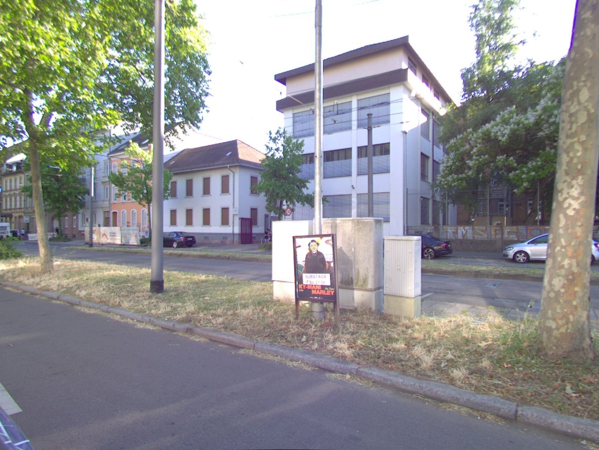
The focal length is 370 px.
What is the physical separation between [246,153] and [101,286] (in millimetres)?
35323

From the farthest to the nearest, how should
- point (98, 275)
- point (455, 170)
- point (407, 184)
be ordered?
1. point (407, 184)
2. point (455, 170)
3. point (98, 275)

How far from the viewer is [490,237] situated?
2506 cm

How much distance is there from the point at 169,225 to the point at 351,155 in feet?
79.0

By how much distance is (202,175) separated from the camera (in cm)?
4029

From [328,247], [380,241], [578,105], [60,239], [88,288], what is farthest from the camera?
[60,239]

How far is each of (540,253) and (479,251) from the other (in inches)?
257

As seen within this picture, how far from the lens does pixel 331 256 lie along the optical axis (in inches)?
193

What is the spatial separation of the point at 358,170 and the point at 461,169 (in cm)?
775

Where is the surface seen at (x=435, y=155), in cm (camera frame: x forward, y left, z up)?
(3617, -1303, 644)

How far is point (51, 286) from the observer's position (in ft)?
27.6

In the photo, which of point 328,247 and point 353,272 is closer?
point 328,247

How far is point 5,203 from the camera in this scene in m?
73.0

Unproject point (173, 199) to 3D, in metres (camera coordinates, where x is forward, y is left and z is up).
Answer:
(42.83, 14.57, 2.90)

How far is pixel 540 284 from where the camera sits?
11.3 meters

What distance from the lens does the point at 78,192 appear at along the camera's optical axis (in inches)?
1896

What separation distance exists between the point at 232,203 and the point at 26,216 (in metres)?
52.0

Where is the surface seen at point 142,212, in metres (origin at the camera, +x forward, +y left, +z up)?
(46.64, 19.91, 1.53)

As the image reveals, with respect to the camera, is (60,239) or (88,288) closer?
(88,288)

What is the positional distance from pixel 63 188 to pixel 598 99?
55.2 metres

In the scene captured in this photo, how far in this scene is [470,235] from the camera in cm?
2573

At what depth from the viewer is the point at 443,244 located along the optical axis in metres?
21.6

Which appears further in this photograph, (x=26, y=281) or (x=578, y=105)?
(x=26, y=281)
